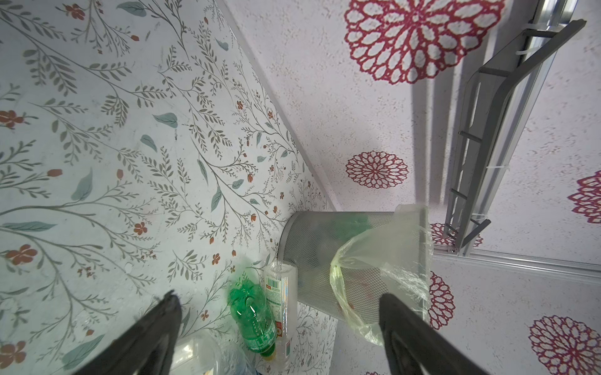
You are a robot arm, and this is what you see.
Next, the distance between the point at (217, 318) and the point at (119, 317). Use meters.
0.151
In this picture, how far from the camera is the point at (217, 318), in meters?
0.348
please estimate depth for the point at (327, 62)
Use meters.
0.416
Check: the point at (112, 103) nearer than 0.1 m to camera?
No
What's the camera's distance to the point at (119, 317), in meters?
0.236
